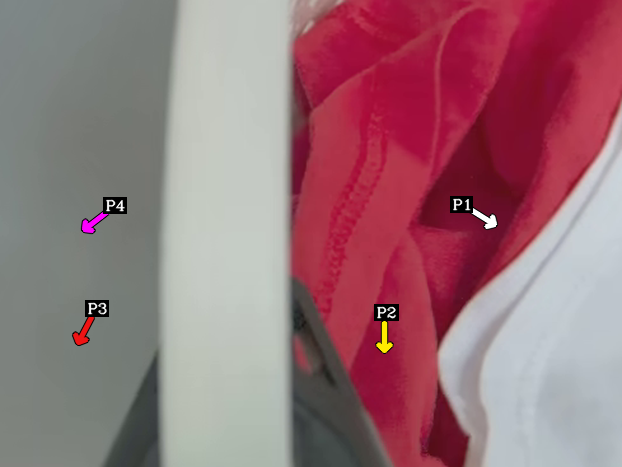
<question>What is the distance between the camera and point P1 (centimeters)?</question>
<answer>15.1cm</answer>
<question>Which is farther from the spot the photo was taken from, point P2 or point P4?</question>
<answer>point P4</answer>
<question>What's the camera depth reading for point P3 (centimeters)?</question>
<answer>19.5cm</answer>
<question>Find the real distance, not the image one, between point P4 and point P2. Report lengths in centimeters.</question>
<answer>11.7cm</answer>
